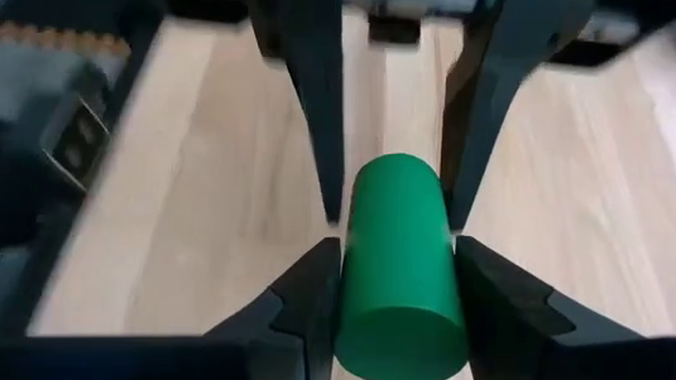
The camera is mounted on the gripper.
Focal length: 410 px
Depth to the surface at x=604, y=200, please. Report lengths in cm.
29.1 centimetres
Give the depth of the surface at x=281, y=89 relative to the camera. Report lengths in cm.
32.1 centimetres
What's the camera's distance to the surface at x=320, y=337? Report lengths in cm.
7.3 centimetres
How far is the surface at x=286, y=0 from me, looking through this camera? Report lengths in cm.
11.8 centimetres
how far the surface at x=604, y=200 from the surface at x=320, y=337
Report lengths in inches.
11.7 inches
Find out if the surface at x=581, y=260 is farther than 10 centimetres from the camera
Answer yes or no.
yes
